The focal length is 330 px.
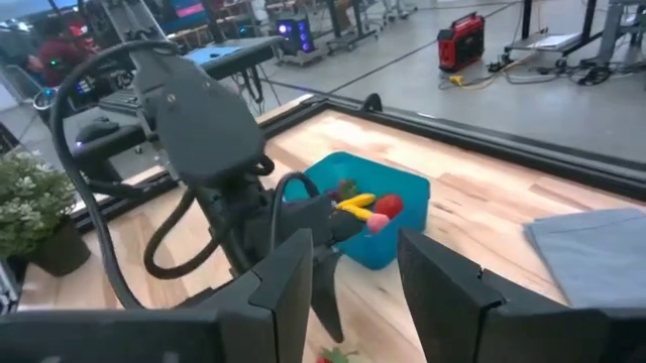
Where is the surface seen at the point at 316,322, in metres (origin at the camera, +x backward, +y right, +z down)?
(-0.362, -0.008, 0.154)

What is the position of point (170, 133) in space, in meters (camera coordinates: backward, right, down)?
(-0.202, -0.095, -0.031)

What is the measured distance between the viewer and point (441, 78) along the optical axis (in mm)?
3294

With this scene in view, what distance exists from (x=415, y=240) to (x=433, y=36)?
5.07 meters

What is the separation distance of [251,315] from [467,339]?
4.3cm

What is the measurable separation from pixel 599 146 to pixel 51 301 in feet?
8.13

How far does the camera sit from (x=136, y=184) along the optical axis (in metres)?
0.77

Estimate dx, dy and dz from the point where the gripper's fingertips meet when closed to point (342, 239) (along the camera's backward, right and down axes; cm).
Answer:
(-19.6, 0.7, 3.3)

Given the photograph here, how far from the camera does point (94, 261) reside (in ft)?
1.86

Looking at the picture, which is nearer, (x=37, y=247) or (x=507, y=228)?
(x=507, y=228)

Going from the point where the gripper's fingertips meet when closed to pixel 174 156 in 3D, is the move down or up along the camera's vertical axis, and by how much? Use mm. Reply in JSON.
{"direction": "up", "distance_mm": 35}

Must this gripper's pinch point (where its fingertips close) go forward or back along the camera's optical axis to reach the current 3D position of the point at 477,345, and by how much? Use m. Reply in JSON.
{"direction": "back", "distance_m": 0.049}

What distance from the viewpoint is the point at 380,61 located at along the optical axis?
4173mm

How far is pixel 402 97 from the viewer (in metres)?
3.15

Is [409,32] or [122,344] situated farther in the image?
[409,32]

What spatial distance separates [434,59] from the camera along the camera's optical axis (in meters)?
3.78

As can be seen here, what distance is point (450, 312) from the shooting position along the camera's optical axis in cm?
7.0

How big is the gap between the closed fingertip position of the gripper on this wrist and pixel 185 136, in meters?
0.14

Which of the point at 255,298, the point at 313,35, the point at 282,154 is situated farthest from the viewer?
the point at 313,35

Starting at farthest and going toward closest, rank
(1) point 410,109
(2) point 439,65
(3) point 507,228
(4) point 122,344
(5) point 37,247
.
1. (2) point 439,65
2. (1) point 410,109
3. (5) point 37,247
4. (3) point 507,228
5. (4) point 122,344

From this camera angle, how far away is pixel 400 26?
5.23 meters

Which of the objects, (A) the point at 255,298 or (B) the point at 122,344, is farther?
(A) the point at 255,298

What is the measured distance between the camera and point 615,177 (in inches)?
16.14

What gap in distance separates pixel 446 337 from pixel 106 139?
3.636ft

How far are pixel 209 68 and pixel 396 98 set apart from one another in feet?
7.79

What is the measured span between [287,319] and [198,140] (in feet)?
0.54

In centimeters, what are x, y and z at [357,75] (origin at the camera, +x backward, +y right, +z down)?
(-394.2, 41.0, -131.4)
